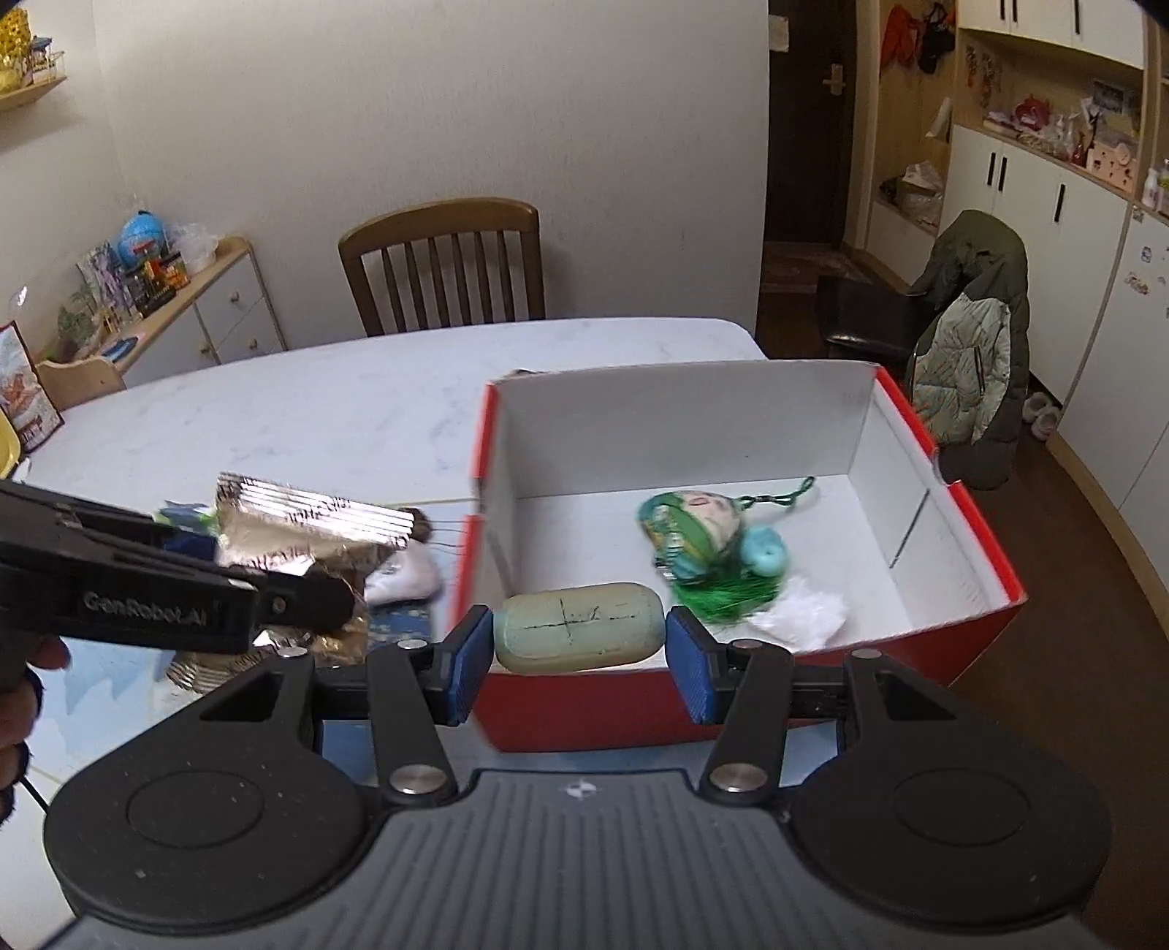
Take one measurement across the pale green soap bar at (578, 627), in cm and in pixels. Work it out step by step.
Actual span ~ 2.2 cm
Endpoints: (574, 587), (584, 669)
Span in the image = sqrt((584 - 574)**2 + (669 - 587)**2) = 83 px
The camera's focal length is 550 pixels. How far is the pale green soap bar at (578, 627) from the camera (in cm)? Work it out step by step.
Depth = focal length * actual span / span in the image = 550 * 2.2 / 83 = 14.6 cm
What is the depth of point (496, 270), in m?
1.171
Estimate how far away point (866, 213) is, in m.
2.398
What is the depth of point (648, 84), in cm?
94.5
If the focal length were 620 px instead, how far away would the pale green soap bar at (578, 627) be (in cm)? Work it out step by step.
Depth = focal length * actual span / span in the image = 620 * 2.2 / 83 = 16.4 cm
